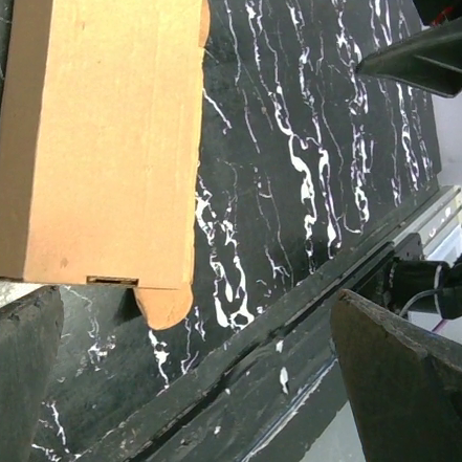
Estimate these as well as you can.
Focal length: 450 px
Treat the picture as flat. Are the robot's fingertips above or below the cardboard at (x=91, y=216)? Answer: In the picture, the robot's fingertips are below the cardboard at (x=91, y=216).
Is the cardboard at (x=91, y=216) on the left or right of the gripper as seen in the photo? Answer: Left, I think.
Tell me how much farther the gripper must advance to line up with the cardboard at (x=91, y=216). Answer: 6.7 centimeters ahead.
